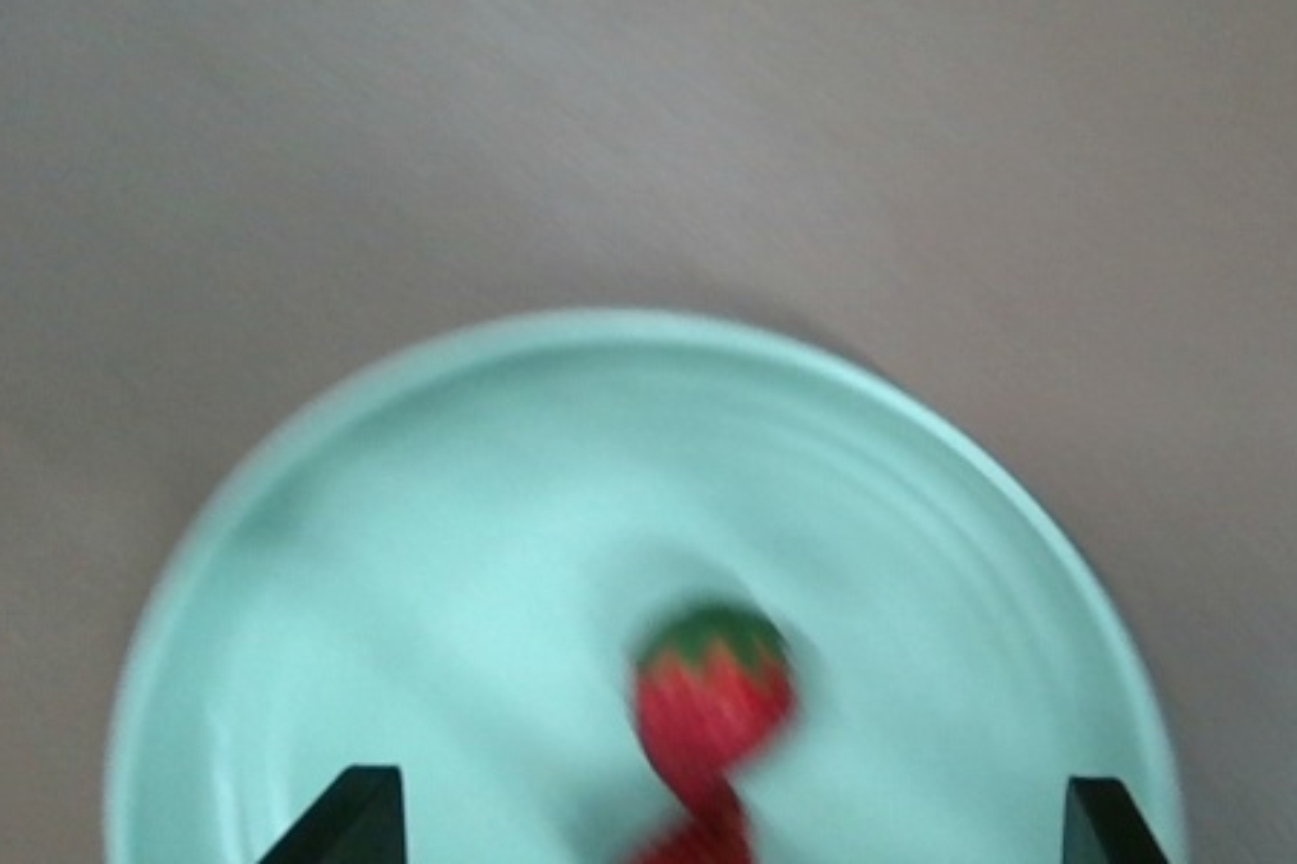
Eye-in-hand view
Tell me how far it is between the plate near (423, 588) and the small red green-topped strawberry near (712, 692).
6.3 cm
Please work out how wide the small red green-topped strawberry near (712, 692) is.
3.5 cm
